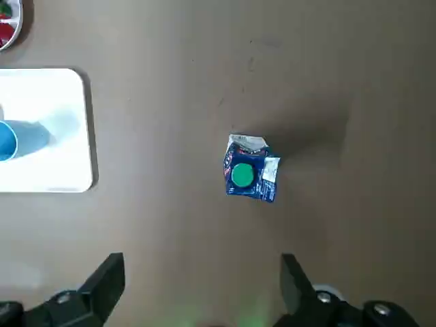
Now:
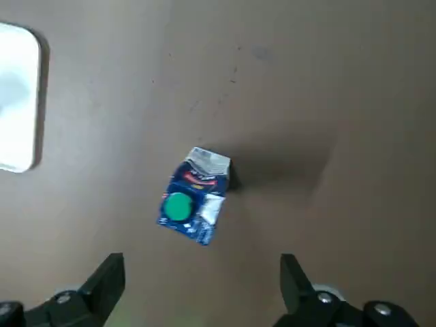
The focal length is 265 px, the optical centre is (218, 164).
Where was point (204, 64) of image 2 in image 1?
[223, 62]
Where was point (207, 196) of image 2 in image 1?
[265, 160]
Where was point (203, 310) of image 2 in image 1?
[267, 281]
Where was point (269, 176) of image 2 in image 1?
[300, 145]
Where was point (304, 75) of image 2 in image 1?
[310, 51]
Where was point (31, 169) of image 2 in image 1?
[93, 186]
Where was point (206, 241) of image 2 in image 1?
[271, 198]
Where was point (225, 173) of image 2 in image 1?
[267, 146]
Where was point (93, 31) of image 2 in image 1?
[124, 57]
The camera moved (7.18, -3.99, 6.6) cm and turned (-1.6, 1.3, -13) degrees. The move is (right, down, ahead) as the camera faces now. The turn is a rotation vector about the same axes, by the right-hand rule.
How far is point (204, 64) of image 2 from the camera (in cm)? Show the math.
Same point in image 1: (223, 62)
Lens distortion: small
Corrected for the turn = (223, 62) rotated by (1.6, -1.3, 13) degrees = (241, 57)
Shift in x = 241 − 204 = 37 px
Pixels from centre = 241 − 218 = 23 px
Depth = (focal length × move right − pixels from centre × move ahead) / shift = (265 × 7.18 − 23 × 6.6) / 37 = (1902.7 − 151.8) / 37 = 1750.9 / 37 = 47.3 cm
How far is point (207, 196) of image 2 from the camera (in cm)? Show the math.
Same point in image 1: (265, 160)
Lens distortion: small
Corrected for the turn = (265, 160) rotated by (1.6, -1.3, 13) degrees = (259, 163)
Shift in x = 259 − 207 = 52 px
Pixels from centre = 259 − 218 = 41 px
Depth = (focal length × move right − pixels from centre × move ahead) / shift = (265 × 7.18 − 41 × 6.6) / 52 = (1902.7 − 270.6) / 52 = 1632.1 / 52 = 31.4 cm
